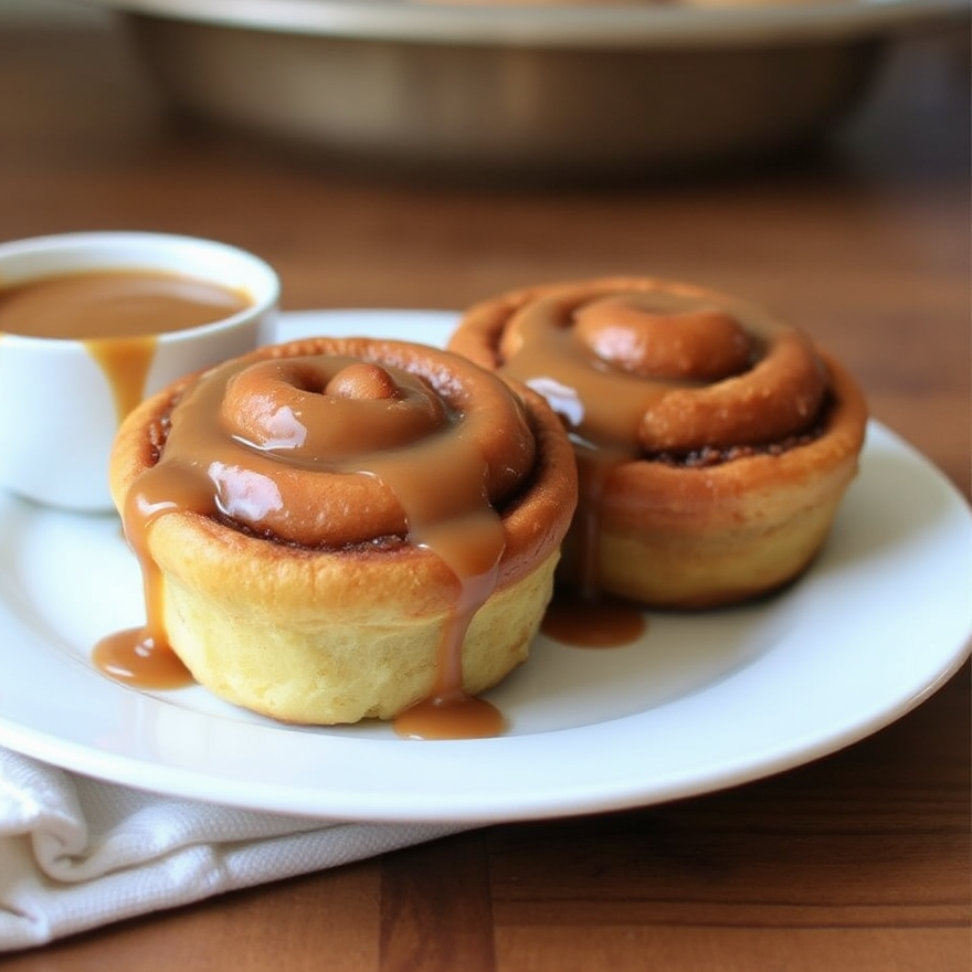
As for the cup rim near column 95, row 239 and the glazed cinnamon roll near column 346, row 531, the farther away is the cup rim.
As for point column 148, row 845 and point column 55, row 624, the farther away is point column 55, row 624.
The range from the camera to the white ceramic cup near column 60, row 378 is 16.9 in.
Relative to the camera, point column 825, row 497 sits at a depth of 16.2 in.
